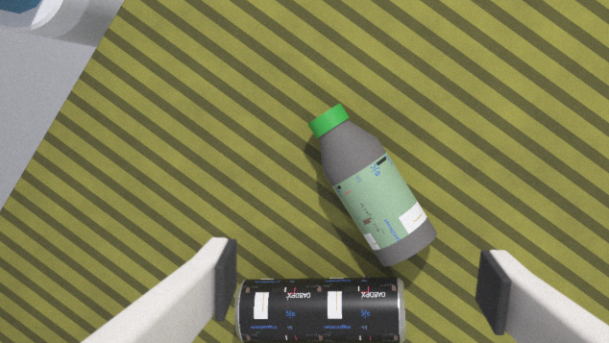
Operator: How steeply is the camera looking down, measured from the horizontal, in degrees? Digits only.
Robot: 80
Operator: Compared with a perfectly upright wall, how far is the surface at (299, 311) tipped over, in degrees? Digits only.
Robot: 71
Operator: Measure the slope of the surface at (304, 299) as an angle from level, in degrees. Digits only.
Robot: 41
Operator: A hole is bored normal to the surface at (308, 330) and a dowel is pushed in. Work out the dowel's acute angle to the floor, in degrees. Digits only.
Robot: 74
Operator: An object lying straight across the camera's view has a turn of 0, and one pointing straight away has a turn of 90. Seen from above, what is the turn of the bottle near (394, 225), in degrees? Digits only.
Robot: 57
